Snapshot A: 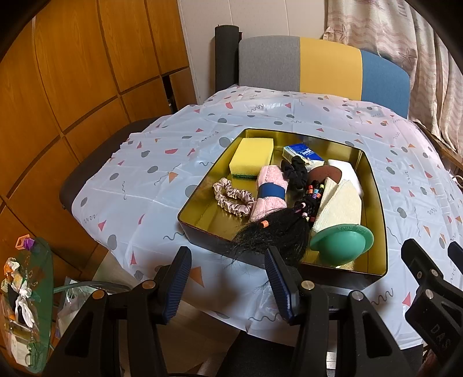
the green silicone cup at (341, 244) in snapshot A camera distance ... 14.7 centimetres
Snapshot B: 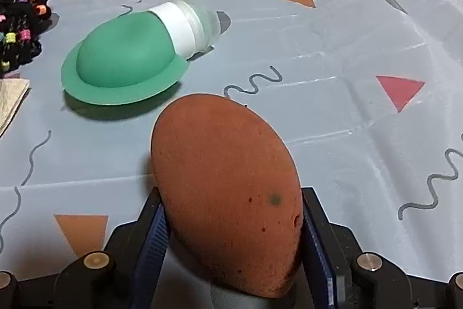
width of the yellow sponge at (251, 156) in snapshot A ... 7.4 centimetres
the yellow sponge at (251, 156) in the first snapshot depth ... 32.9 centimetres
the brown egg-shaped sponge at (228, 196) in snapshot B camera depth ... 9.6 centimetres
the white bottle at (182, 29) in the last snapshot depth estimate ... 17.8 centimetres
